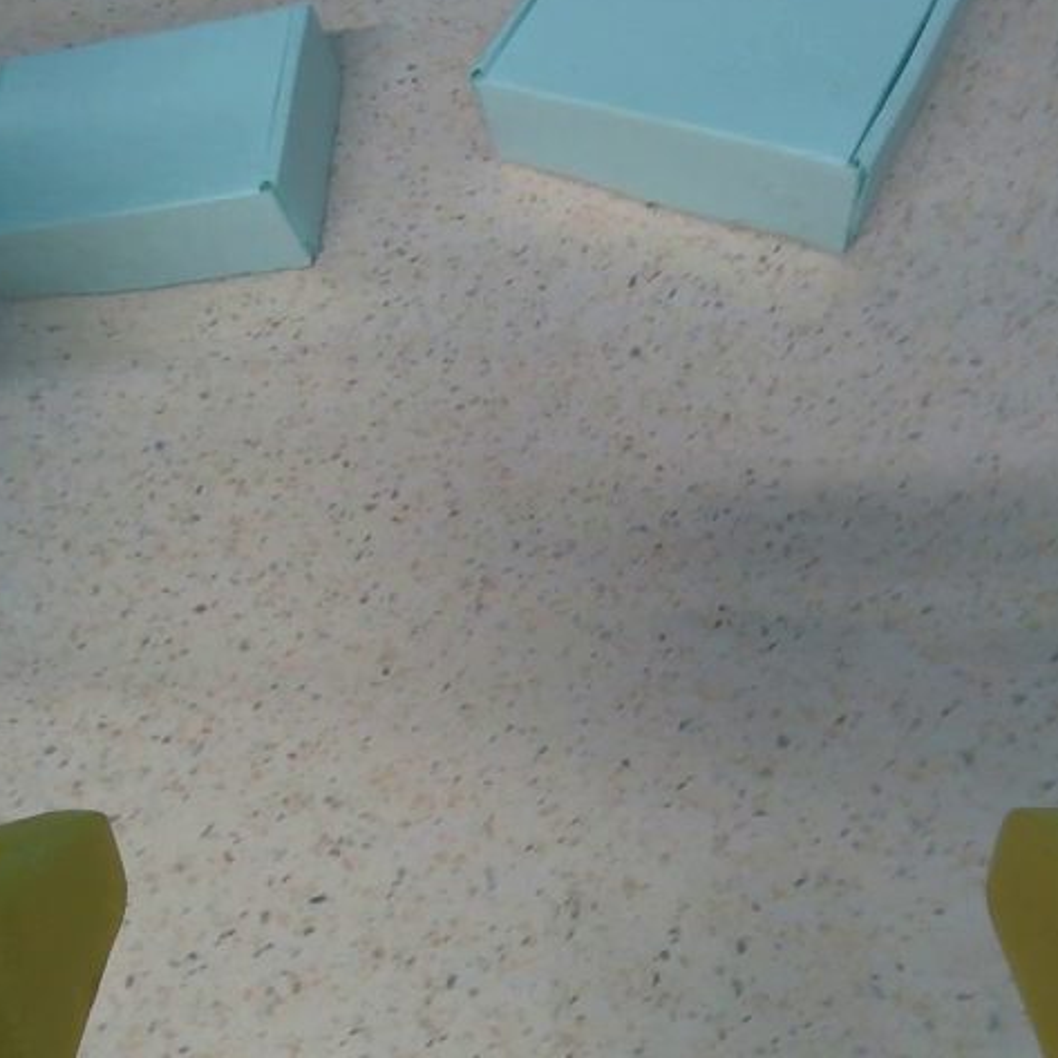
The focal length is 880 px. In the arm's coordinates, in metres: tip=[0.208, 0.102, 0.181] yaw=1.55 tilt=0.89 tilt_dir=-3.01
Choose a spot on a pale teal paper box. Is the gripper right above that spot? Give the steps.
Pale teal paper box: at (162, 157)
Spot straight below the gripper: (669, 895)
Offset right in the image ~ -0.178 m
Offset up in the image ~ 0.271 m
Image right, in the arm's axes = (cos(yaw), sin(yaw)) = (cos(1.55), sin(1.55)) = (0.021, 1.000)
Image up, in the arm's axes = (-sin(yaw), cos(yaw)) = (-1.000, 0.021)
Move = offset right * image right + offset up * image up = -0.178 * (0.021, 1.000) + 0.271 * (-1.000, 0.021) = (-0.275, -0.172) m
Goal = tip + move = (0.208, 0.102) + (-0.275, -0.172) = (-0.067, -0.070) m
Distance to move = sqrt((-0.275)**2 + (-0.172)**2) = 0.324 m
Lined up (within 0.02 m)? 0.324 >= 0.02, so no
